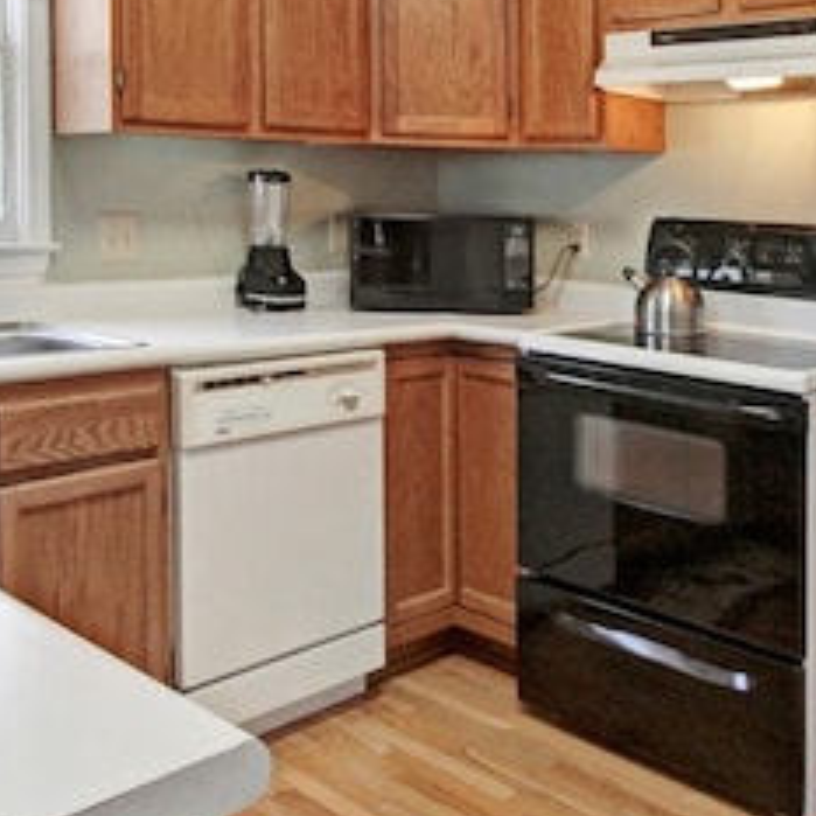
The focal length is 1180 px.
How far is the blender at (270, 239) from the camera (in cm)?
324.2
